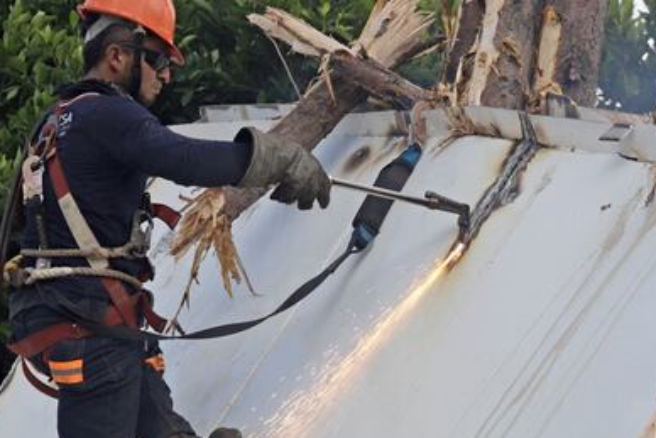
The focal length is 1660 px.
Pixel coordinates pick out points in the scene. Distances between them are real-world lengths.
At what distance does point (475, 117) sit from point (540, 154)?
38cm

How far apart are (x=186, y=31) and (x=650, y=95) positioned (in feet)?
37.3

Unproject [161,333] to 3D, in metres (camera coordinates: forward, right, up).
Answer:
(4.64, -0.46, -0.32)

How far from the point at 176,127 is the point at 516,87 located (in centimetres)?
132

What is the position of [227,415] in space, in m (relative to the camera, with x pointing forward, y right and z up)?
(4.75, -0.29, -0.56)

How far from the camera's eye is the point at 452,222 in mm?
4600

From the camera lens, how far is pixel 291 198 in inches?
172

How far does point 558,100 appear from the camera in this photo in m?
5.24

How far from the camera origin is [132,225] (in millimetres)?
4466

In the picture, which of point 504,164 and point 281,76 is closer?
point 504,164

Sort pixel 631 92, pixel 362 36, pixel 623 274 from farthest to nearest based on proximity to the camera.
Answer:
pixel 631 92
pixel 362 36
pixel 623 274

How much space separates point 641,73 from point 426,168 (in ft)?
44.7

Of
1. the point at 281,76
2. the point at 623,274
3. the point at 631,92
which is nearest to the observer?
the point at 623,274

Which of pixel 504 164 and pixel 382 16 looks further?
pixel 382 16

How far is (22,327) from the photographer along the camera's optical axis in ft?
14.5

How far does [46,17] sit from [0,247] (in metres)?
3.79

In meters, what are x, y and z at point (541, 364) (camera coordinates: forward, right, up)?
(3.81, 0.49, -0.34)

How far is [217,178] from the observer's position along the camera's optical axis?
417 cm

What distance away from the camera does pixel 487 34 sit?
611 centimetres

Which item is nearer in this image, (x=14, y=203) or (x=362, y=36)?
(x=14, y=203)

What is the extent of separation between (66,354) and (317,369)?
27.7 inches

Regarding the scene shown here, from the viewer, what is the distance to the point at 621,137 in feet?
14.1

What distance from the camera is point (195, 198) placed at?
512 centimetres
